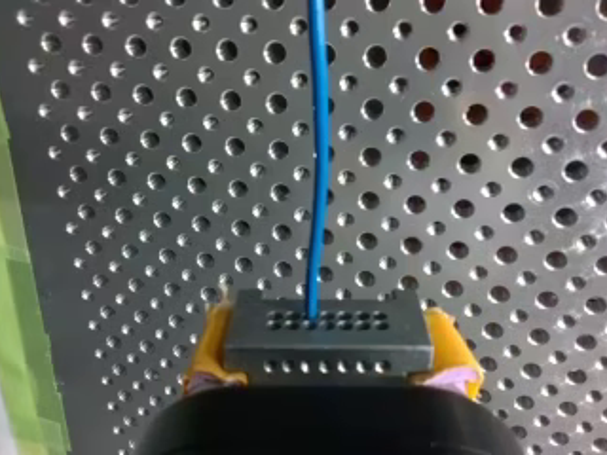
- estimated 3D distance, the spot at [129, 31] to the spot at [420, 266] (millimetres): 160
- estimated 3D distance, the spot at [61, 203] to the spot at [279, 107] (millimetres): 125
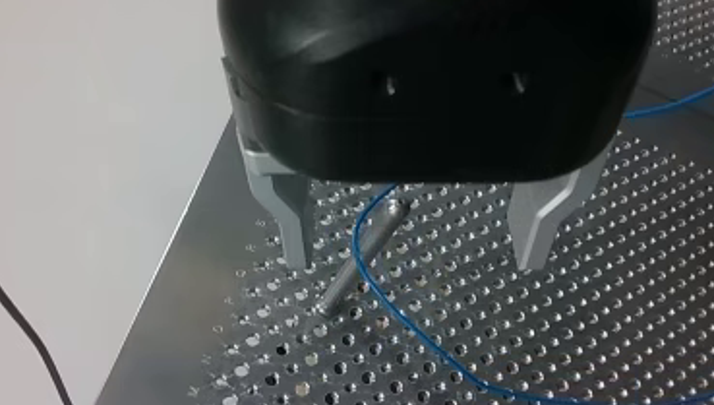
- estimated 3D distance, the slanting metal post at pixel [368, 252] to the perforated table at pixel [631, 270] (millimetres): 284
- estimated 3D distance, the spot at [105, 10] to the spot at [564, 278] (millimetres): 412
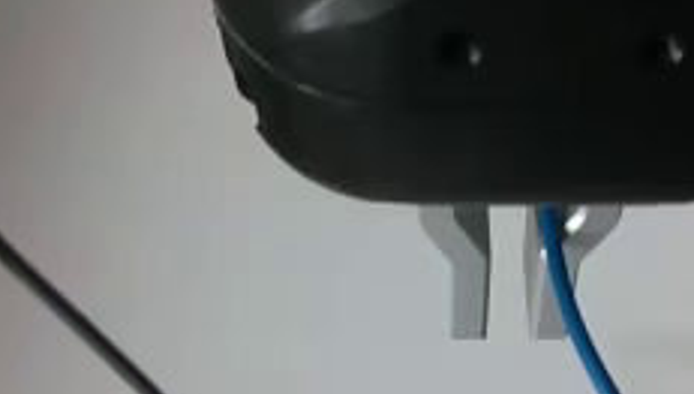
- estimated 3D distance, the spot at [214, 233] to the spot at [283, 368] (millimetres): 90
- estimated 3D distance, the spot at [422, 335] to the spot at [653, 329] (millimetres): 98
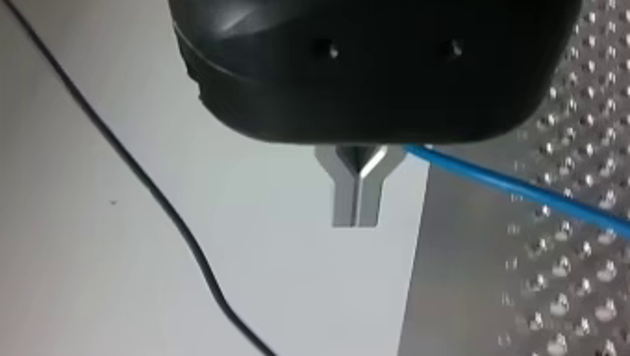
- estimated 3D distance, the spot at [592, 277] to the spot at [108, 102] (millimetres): 376
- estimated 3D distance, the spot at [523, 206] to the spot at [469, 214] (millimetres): 28
